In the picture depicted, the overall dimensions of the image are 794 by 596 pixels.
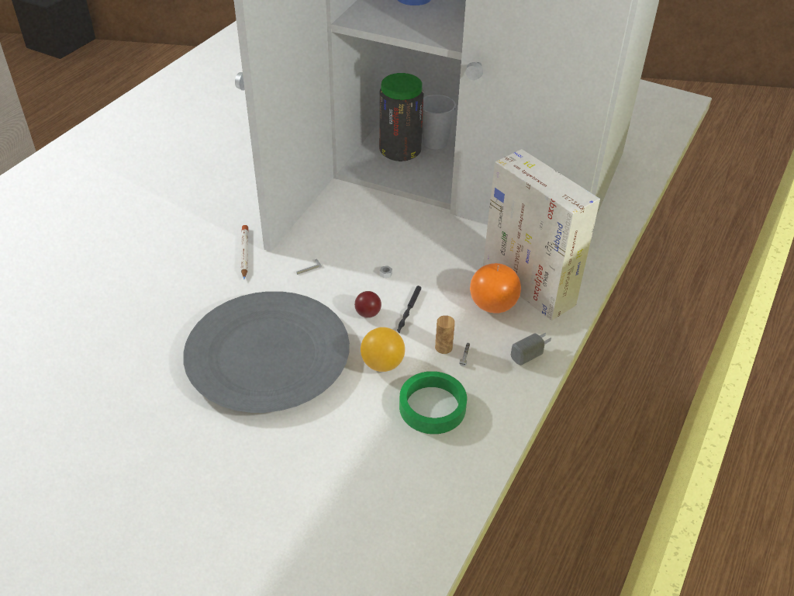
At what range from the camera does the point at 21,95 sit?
11.856ft

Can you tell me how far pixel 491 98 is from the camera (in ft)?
4.451

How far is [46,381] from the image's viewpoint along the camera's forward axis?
124.7 cm

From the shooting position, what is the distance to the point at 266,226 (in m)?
1.424

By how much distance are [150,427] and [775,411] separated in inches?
74.83

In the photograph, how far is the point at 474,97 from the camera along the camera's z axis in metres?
1.367

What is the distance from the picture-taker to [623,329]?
2661mm

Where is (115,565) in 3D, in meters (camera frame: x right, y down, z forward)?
(-0.344, 0.327, 1.037)

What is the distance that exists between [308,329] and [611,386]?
4.635ft

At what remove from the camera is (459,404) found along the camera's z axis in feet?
3.927

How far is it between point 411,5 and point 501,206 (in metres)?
0.409

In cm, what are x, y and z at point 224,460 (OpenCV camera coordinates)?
(-23.4, 22.1, 115.1)

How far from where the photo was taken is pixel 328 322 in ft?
4.346

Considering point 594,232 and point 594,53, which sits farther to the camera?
point 594,232

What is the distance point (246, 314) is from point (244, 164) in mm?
426

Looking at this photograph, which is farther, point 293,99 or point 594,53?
point 293,99

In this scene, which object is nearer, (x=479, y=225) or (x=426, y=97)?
(x=479, y=225)
